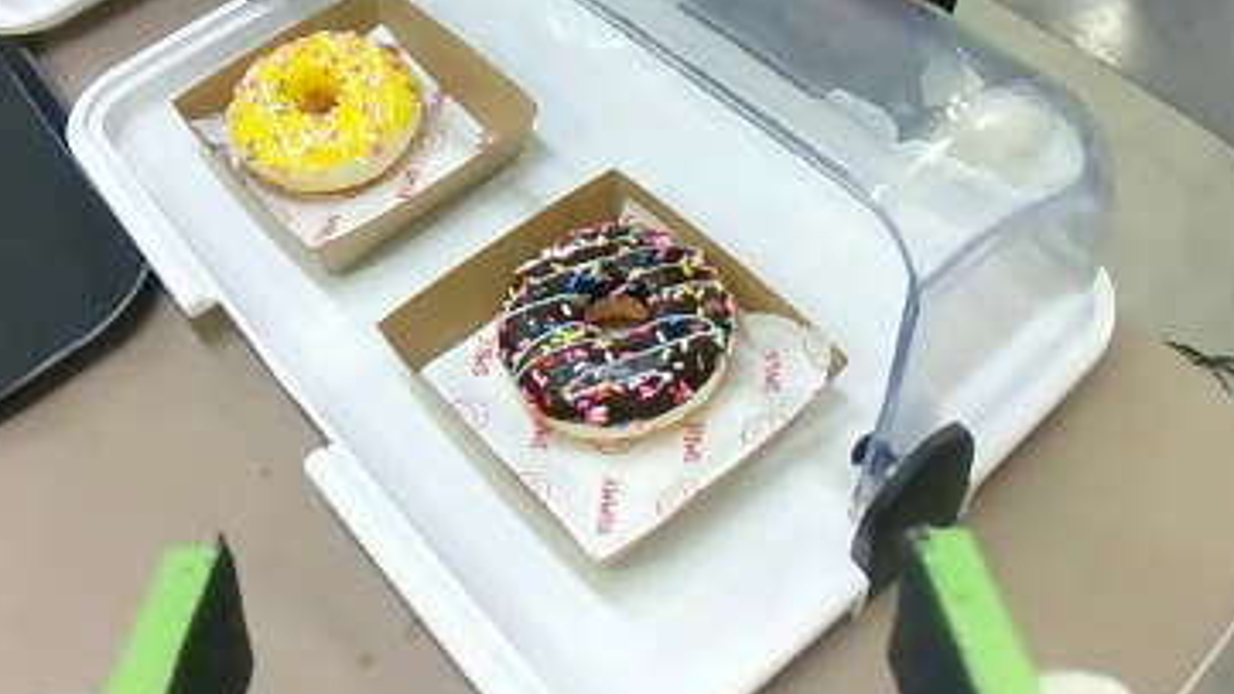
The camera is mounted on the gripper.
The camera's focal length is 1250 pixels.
Before I do anything, I need to know how wide the yellow sprinkled donut @ (x=326, y=107) is. Answer: 0.091m.
Give me the range from the camera to the white tray @ (x=606, y=668). Answer: 0.398m.
